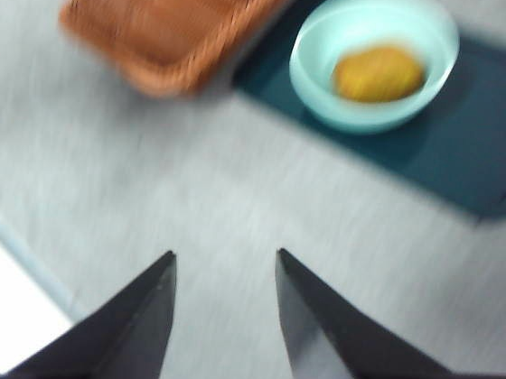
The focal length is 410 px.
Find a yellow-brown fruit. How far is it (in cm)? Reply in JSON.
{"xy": [377, 75], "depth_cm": 32.1}
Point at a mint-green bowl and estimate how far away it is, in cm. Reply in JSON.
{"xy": [317, 49], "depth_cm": 35.8}
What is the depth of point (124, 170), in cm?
39.7
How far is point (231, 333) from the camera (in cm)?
31.2
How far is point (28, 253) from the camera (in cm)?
38.6
